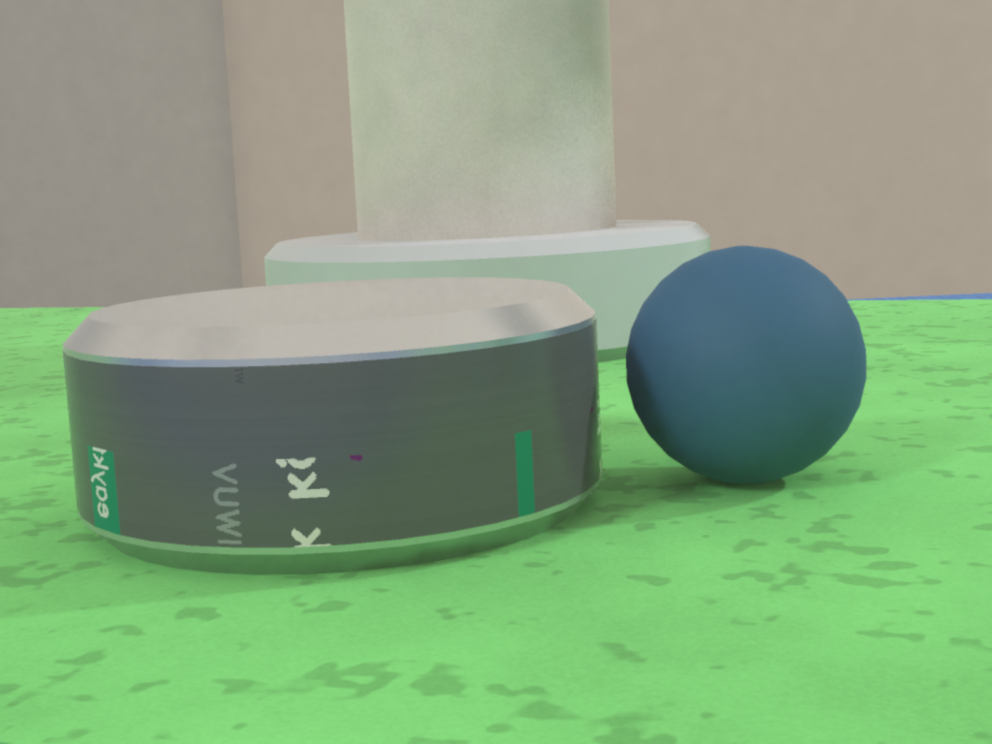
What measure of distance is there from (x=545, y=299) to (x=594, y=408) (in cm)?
2.1

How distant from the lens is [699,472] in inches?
9.28

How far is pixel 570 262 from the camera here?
38.5 centimetres

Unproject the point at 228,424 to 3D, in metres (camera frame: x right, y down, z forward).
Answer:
(-0.036, 0.007, 0.192)

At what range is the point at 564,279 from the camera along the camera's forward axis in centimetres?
38.5

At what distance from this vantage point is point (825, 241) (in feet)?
11.446

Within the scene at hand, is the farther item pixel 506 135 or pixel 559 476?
pixel 506 135

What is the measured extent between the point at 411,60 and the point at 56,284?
12.698 ft

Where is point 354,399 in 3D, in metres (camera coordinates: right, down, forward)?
(-0.019, 0.004, 0.191)

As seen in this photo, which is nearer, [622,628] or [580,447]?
[622,628]

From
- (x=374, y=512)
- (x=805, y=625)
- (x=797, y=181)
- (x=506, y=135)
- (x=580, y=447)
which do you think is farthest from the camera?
(x=797, y=181)

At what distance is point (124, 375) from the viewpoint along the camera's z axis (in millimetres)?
199

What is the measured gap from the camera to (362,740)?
0.139 m

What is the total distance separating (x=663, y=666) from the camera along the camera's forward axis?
15.6 centimetres

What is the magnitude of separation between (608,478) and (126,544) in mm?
86

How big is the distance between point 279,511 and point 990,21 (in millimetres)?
3306

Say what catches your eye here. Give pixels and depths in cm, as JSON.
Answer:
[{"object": "can", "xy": [333, 421], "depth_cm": 19.1}]

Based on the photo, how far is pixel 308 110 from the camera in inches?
173.16
